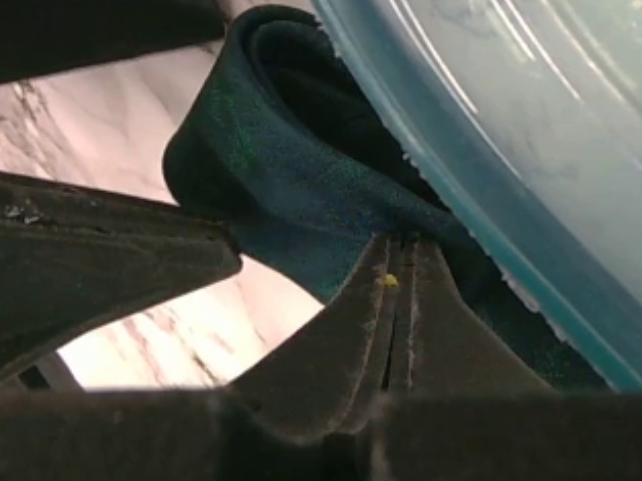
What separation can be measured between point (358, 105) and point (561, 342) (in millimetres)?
58

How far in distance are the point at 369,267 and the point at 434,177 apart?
0.087ft

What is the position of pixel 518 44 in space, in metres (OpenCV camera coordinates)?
(0.035, -0.035, 0.137)

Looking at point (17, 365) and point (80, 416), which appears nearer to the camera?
point (80, 416)

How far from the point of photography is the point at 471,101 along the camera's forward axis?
0.485ft

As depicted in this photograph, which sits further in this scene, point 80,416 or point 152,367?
point 152,367

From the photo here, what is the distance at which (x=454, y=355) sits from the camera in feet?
0.294

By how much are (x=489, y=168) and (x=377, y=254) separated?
0.103 ft

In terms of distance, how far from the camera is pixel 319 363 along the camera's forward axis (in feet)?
0.294

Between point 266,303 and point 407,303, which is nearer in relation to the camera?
point 407,303

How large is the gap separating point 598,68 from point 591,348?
0.051 metres

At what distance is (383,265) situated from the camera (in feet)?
0.413

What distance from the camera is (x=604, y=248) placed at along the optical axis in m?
0.142

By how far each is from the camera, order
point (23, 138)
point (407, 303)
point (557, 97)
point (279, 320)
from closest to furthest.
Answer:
point (407, 303)
point (557, 97)
point (279, 320)
point (23, 138)

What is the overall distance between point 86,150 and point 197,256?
0.363ft

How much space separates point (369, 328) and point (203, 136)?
6.3 cm

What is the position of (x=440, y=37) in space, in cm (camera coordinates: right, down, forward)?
(2.2, -3.8, 14.7)

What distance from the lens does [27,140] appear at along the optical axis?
0.254m

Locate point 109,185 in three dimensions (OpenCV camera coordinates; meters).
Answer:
(-0.058, -0.016, 0.235)

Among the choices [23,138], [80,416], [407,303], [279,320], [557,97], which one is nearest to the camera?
[80,416]

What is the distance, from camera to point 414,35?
149 millimetres

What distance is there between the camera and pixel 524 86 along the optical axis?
0.140 m

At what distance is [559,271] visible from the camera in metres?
0.144
